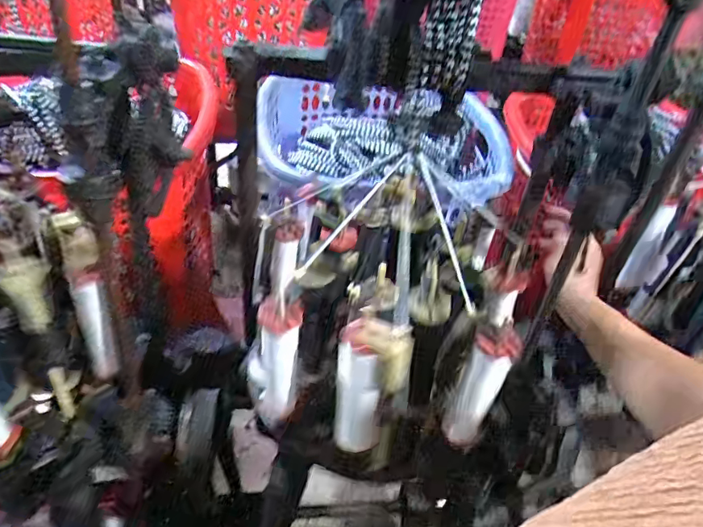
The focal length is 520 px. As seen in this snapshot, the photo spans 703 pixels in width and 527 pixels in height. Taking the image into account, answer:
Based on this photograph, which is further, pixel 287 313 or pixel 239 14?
pixel 239 14

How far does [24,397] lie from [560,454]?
1.963ft

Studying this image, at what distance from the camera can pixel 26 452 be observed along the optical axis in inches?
21.26

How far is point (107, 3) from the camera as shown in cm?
115.9

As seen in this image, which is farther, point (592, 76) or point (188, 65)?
point (188, 65)

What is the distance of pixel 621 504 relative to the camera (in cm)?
27.6

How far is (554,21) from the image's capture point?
1.108m

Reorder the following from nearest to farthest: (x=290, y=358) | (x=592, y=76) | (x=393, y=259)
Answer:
(x=592, y=76), (x=290, y=358), (x=393, y=259)

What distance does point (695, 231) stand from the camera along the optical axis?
1.909 feet

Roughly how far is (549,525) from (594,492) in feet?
0.109

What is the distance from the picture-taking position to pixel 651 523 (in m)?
0.254

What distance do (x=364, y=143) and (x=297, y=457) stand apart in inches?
17.83

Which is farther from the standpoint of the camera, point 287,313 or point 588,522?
point 287,313

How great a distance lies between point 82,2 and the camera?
1.152m

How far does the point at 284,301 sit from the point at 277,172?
296 millimetres

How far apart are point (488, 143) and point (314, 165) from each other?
0.983ft

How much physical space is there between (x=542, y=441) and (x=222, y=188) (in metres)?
0.675

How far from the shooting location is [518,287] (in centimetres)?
52.4

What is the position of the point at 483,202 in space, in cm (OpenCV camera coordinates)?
(18.7, -8.6, 73.2)

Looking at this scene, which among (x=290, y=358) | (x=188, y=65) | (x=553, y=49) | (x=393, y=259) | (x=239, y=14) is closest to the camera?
(x=290, y=358)

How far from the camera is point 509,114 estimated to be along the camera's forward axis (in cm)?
87.0

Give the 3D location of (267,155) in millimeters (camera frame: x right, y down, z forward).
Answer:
(-114, -145, 696)

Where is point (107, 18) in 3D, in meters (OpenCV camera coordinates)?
(-0.565, -0.569, 1.194)
